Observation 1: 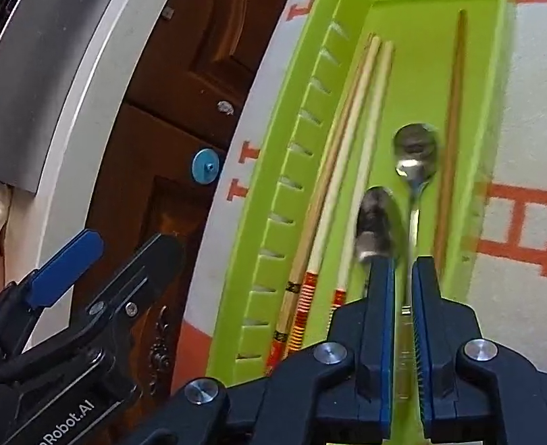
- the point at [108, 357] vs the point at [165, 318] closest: the point at [108, 357]
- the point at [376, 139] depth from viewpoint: 23.0 cm
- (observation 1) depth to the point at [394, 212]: 20.3 cm
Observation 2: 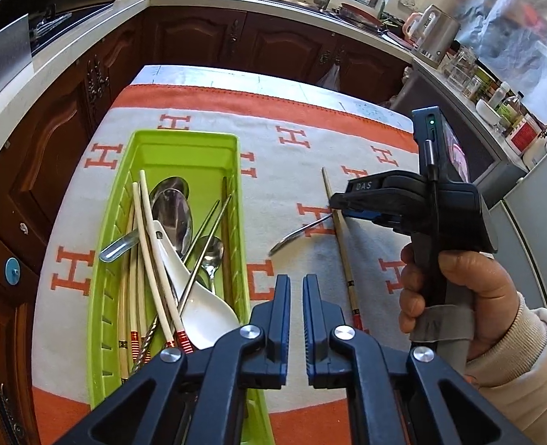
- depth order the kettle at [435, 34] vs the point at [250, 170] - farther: the kettle at [435, 34]
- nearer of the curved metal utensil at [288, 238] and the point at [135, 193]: the point at [135, 193]
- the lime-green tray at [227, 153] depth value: 27.7 cm
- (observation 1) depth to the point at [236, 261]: 22.1 cm
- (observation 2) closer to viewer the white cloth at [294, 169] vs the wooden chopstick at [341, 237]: the wooden chopstick
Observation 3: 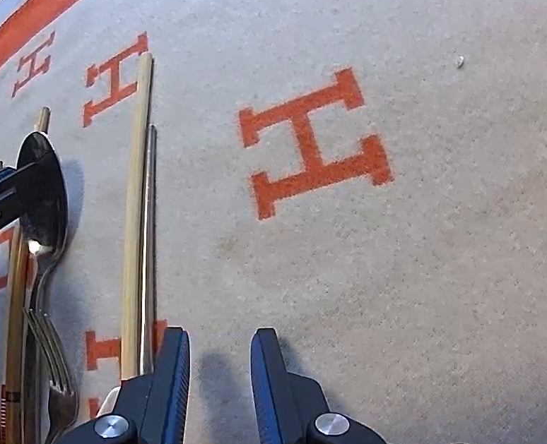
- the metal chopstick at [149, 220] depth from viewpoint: 16.4 cm
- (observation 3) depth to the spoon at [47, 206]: 18.4 cm
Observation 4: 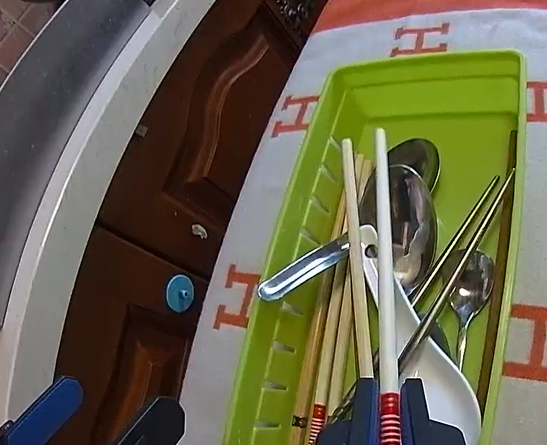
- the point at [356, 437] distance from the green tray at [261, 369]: 11.6 cm
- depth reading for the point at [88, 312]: 32.7 cm
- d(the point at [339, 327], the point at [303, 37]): 50.3 cm
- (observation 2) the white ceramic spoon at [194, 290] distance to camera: 19.3 cm
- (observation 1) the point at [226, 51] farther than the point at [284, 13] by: 12.4 cm
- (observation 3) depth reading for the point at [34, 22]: 29.5 cm
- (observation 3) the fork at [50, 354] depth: 16.7 cm
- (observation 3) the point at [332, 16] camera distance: 15.4 cm
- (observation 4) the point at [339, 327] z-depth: 20.8 cm
